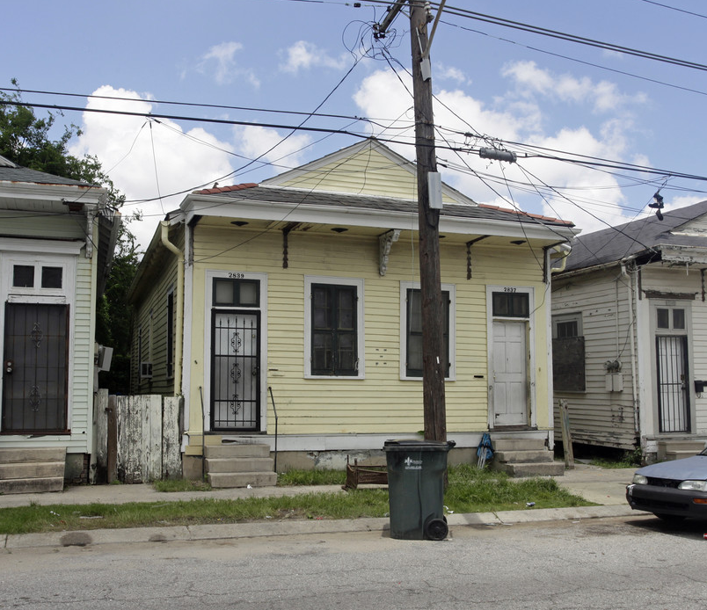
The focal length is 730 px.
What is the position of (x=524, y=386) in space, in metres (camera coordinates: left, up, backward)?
(-3.43, -1.63, -14.55)

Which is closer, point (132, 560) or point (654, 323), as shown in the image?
point (132, 560)

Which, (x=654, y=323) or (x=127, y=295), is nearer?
(x=654, y=323)

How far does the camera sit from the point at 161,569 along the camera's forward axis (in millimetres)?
6706

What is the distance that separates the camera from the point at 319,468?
500 inches

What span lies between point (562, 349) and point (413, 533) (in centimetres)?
1036

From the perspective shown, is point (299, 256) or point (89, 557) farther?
point (299, 256)

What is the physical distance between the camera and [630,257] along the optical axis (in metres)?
15.5

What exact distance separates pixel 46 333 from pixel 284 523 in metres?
5.24

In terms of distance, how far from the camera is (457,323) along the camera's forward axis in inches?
551

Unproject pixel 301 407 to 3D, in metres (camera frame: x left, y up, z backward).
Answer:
(0.92, -1.80, -12.75)

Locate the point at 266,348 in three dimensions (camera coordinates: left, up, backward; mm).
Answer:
(1511, -759, -12660)

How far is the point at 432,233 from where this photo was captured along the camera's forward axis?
10286 mm

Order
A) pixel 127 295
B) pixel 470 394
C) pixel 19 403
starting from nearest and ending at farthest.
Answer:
pixel 19 403, pixel 470 394, pixel 127 295

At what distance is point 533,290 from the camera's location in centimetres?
1467

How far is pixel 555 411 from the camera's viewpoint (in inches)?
695

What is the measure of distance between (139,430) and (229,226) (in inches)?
146

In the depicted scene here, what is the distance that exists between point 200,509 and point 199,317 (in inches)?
156

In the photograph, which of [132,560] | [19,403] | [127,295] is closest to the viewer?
[132,560]

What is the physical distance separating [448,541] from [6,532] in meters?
4.90

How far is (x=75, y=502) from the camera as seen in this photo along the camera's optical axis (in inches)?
380

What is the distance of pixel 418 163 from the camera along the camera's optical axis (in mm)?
10499

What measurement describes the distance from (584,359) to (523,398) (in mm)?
3144
